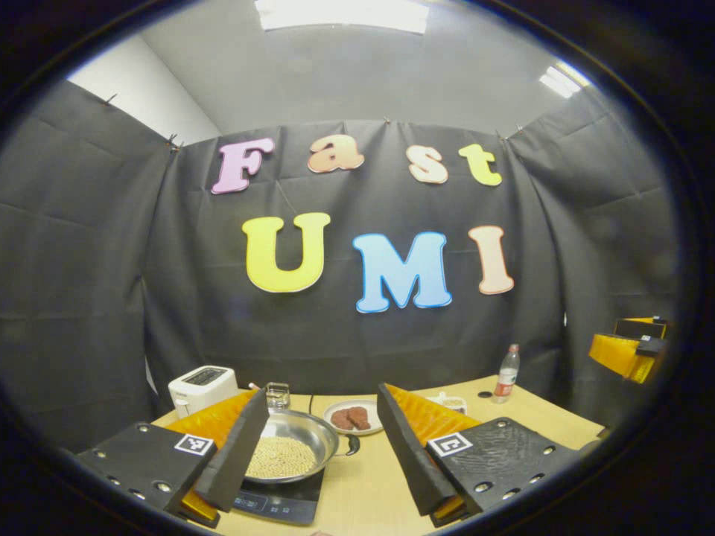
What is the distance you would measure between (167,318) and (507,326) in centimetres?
148.2

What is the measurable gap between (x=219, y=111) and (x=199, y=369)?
115.64 inches

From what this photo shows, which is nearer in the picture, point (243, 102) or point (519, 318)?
point (519, 318)

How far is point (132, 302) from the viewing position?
65.8cm

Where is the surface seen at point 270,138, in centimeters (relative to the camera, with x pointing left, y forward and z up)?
(42.5, 101.6, 77.7)

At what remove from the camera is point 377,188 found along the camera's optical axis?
3.157 feet

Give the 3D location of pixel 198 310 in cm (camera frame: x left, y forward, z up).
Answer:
(63.5, 79.1, -19.4)

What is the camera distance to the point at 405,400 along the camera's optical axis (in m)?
0.119

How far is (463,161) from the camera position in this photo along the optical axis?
3.408 ft

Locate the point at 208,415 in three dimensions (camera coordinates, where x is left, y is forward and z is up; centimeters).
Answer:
(7.5, 8.3, -9.0)

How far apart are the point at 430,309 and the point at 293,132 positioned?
1174 millimetres

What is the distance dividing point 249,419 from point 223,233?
95.6cm

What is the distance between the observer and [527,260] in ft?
2.938

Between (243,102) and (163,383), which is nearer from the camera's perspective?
(163,383)

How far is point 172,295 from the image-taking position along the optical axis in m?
0.778

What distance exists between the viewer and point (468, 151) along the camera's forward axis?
1.053m

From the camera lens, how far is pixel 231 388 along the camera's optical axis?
1.889 feet

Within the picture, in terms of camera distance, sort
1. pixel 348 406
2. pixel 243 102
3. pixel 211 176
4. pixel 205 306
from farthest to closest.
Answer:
pixel 243 102 → pixel 211 176 → pixel 205 306 → pixel 348 406

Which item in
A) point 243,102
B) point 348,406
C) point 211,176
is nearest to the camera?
point 348,406

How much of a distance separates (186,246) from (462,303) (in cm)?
119.8

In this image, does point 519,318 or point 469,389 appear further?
point 519,318

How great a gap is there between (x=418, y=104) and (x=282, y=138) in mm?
1808

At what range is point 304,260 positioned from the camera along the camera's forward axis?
867mm
